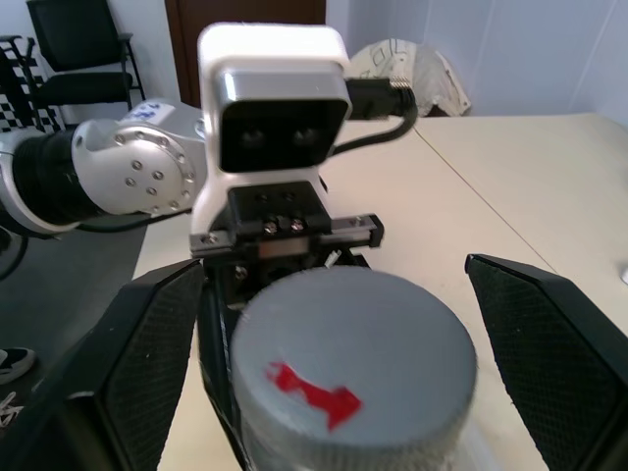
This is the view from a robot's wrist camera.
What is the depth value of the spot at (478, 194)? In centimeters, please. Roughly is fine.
52 cm
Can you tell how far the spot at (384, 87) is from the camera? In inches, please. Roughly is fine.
6 in
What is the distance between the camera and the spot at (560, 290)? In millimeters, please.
72 mm
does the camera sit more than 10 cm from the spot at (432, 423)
no
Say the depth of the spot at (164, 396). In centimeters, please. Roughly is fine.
7 cm
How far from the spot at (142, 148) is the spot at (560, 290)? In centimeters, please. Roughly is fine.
20 cm
